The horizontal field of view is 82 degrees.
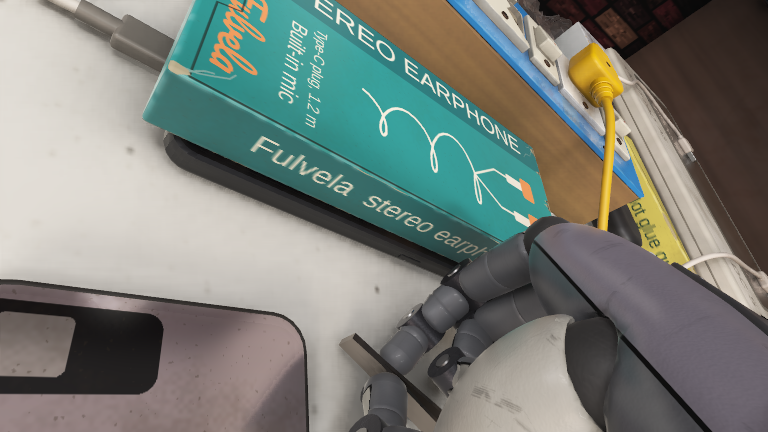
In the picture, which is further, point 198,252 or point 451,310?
point 451,310

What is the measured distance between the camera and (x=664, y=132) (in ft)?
1.38

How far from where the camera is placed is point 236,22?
129 millimetres

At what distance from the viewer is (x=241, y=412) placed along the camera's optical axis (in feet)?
0.33

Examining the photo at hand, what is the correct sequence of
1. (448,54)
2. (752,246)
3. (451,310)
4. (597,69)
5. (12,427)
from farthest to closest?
(752,246) > (597,69) > (448,54) > (451,310) > (12,427)

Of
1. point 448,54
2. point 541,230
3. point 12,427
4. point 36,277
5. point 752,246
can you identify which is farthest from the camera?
point 752,246

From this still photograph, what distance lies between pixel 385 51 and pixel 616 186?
176mm

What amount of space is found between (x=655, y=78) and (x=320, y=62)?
0.66 metres

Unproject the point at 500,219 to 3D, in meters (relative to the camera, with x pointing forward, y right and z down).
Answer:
(0.180, 0.047, 0.001)

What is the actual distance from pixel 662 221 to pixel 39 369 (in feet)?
1.29

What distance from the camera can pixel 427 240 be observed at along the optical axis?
6.67 inches

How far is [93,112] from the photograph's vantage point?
121mm

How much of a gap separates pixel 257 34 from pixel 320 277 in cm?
7.7

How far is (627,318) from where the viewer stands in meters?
0.07

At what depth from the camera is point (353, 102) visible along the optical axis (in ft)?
0.49

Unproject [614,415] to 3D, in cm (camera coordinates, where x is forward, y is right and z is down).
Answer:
(6.4, 3.3, 2.9)

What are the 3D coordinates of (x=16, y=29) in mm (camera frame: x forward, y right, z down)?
(118, -97, -49)

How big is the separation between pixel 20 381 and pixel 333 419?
74mm

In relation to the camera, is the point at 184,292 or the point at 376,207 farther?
the point at 376,207

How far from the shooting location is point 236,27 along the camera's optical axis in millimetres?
128

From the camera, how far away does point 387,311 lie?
0.519 feet

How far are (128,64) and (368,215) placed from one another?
0.288ft
